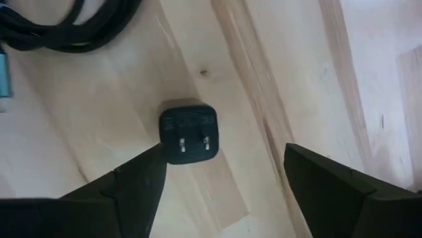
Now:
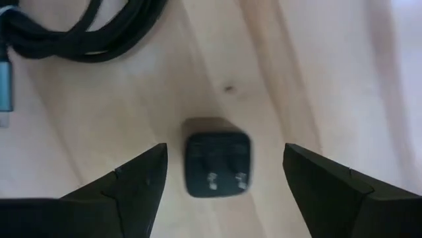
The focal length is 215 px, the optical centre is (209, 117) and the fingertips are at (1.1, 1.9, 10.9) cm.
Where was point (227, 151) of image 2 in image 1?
[196, 122]
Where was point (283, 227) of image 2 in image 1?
[258, 190]
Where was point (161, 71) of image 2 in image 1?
[141, 58]
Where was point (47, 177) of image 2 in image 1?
[43, 158]
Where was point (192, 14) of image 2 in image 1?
[167, 7]
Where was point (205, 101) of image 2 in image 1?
[181, 83]
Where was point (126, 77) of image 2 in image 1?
[110, 64]
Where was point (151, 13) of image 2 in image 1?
[130, 8]
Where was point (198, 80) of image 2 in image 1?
[175, 65]
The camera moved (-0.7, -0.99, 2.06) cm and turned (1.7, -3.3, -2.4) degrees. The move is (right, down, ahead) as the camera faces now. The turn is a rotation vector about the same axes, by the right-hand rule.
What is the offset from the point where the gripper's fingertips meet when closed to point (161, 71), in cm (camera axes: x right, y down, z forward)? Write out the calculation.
In image 1: (141, 58)
Lens distortion: small
Corrected for the turn = (141, 58) rotated by (-1.7, 3.3, 2.4) degrees = (157, 63)
Shift in y = 63 - 71 = -8 px, too small to triangulate
Depth by eye: about 13.8 cm
Right of the camera = (x - centre x) * depth / focal length = (161 - 209) * 13.8 / 215 = -3.1 cm
Down from the camera = (y - centre y) * depth / focal length = (71 - 117) * 13.8 / 215 = -3.0 cm
Offset = (right, down, depth) - fingertips = (-3.1, -3.0, 13.8) - (1.1, 1.9, 10.9) = (-4.2, -4.9, 2.9) cm
Would closing now pinch that exact spot? no
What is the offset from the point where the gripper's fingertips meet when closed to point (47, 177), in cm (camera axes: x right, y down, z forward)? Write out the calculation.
In image 1: (43, 158)
Lens distortion: small
Corrected for the turn = (43, 158) rotated by (-1.7, 3.3, 2.4) degrees = (59, 156)
Shift in y = 156 - 177 = -21 px
Pixels from centre = 156 - 117 = 39 px
Depth = (focal length * move down - pixels from centre * move ahead) / shift = (215 * (-0.99) - 39 * 2.06) / (-21) = (-212.85 - 80.34) / (-21) = -293.19 / (-21) = 14.0 cm
Right of the camera: about -10.7 cm
Down from the camera: about 4.0 cm
Offset = (right, down, depth) - fingertips = (-10.7, 4.0, 14.0) - (1.1, 1.9, 10.9) = (-11.8, 2.1, 3.1) cm
Would closing now pinch that exact spot? no
